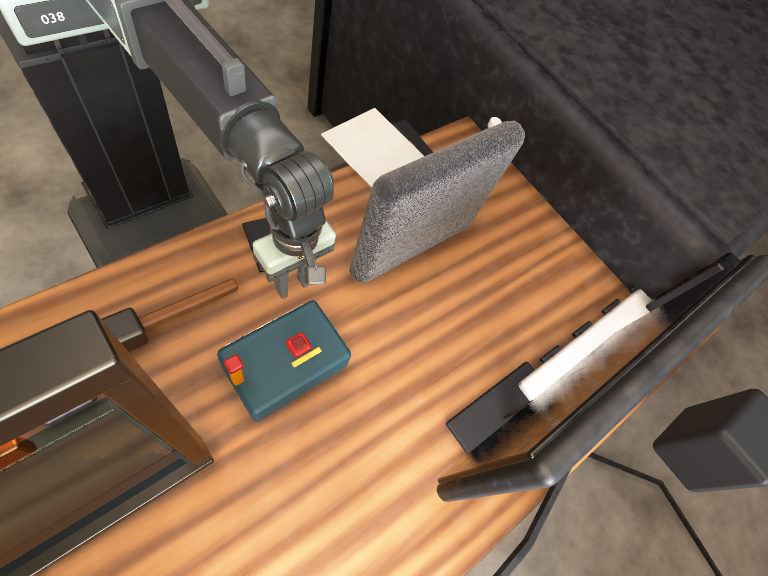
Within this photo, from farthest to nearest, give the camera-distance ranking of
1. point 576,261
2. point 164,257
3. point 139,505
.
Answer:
point 576,261
point 164,257
point 139,505

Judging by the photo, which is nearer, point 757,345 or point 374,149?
point 374,149

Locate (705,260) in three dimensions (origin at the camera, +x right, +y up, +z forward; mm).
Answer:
(792, 68, 1146)

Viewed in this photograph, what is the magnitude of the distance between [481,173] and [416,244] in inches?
9.54

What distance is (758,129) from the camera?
1.369 meters

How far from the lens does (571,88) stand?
1.277 metres

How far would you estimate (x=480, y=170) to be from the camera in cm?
103.3

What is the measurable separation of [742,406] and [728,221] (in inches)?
18.03

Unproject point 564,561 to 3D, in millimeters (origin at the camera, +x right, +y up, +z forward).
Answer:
(647, -981, 1668)

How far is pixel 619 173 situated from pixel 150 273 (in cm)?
120.5

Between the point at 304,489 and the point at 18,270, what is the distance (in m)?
1.522

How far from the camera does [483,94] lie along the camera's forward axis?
4.803ft

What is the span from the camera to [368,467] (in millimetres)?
993

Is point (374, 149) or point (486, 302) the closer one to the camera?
point (486, 302)

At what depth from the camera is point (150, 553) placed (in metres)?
0.850

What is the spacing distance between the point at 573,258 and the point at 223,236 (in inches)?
38.73

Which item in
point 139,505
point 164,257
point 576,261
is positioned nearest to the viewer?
point 139,505

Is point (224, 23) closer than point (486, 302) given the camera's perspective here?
No

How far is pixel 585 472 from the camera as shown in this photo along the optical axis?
1832 millimetres

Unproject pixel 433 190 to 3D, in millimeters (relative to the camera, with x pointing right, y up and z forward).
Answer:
(103, 202, 963)

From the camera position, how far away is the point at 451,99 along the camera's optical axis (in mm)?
1587

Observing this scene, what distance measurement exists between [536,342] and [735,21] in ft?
4.733

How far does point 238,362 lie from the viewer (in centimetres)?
83.8
